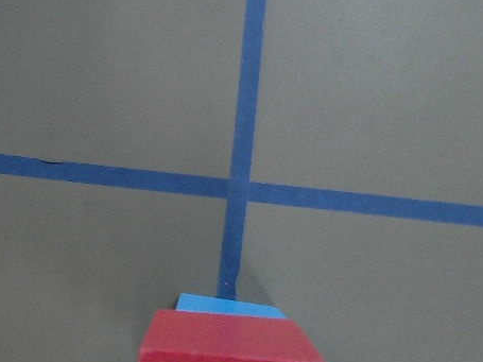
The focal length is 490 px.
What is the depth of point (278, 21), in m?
0.249
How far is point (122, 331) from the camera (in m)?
0.244
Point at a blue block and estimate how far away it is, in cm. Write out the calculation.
Location: (190, 303)
Opposite edges: (178, 301), (282, 313)
Size in the image = sqrt((282 - 178)**2 + (313 - 301)**2) = 105 px
Actual size ~ 5.0 cm
Distance = focal length * actual size / size in the image = 490 * 5.0 / 105 = 23.3 cm
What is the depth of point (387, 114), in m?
0.244
